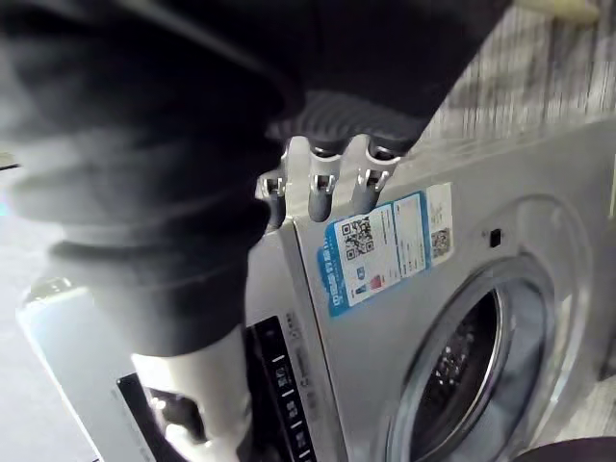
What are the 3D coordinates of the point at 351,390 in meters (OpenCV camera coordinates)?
(0.042, 0.121, 0.238)

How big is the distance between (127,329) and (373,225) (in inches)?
7.51

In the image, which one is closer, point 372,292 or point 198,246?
point 198,246

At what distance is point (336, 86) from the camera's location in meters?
0.067

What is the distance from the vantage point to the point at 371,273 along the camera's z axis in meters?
0.229

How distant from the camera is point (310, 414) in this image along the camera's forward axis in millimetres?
208

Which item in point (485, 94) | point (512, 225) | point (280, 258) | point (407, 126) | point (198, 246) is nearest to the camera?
point (198, 246)

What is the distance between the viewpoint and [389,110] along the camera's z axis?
8.0 cm

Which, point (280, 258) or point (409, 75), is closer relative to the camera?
point (409, 75)

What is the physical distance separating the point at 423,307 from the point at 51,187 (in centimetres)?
27.8

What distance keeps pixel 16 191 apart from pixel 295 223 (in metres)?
0.150

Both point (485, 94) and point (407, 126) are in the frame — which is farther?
point (485, 94)

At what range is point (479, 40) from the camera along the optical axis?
0.066 m

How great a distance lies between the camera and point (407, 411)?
0.282 meters

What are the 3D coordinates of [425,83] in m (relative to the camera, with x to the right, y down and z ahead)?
(0.032, -0.040, 0.073)

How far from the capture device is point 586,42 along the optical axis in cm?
47.7

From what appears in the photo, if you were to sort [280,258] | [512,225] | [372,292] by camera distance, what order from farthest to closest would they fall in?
[512,225], [372,292], [280,258]

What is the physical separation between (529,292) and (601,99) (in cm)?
38.4

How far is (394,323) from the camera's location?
0.829 feet

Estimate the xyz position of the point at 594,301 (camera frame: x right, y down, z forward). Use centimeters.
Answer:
(51.2, 10.2, 49.7)

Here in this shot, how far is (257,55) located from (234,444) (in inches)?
3.51

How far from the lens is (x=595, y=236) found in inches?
17.46

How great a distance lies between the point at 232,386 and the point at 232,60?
0.070 meters
